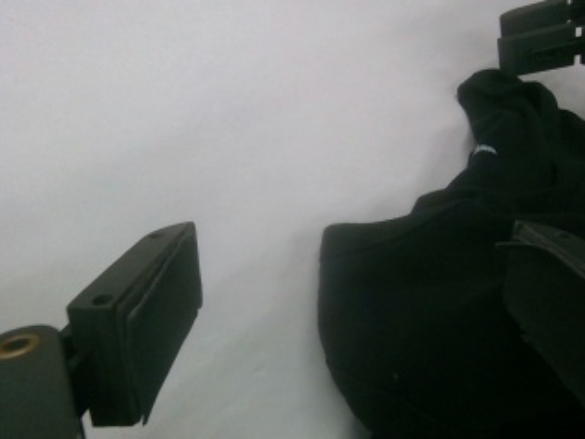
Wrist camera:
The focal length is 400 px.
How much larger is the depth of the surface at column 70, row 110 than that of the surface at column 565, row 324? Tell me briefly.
It's 5.0 inches farther away.
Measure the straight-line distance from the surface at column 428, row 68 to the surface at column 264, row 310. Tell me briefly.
About 8.4 inches apart.
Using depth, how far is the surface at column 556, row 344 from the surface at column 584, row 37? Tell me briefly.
The distance is about 8.5 inches.
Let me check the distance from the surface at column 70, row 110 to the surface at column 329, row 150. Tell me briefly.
Around 5.3 inches.
